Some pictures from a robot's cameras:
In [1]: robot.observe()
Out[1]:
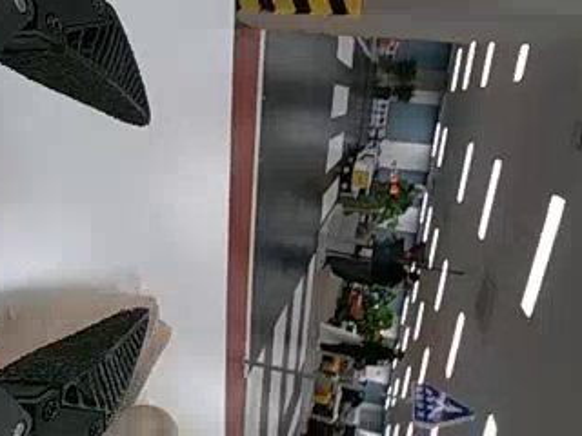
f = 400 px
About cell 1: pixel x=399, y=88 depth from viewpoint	13.76 meters
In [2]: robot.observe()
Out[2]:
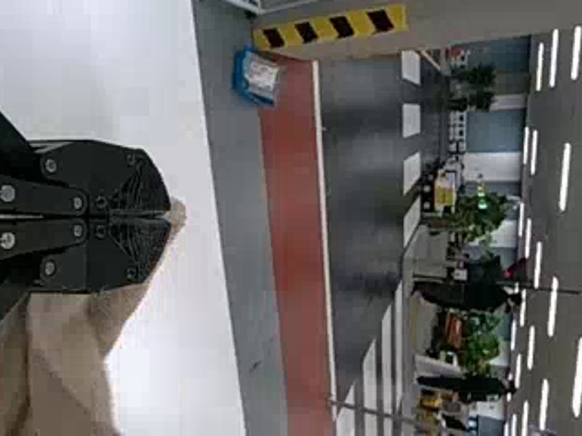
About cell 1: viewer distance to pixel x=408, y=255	6.66 meters
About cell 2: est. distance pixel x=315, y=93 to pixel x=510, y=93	12.43 meters
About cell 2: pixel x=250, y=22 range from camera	2.07 meters
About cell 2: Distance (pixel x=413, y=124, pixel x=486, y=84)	7.29 meters
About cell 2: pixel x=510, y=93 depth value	12.66 meters
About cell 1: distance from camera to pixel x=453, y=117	11.04 meters
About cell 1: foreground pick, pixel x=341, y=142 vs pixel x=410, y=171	Pixel x=341, y=142
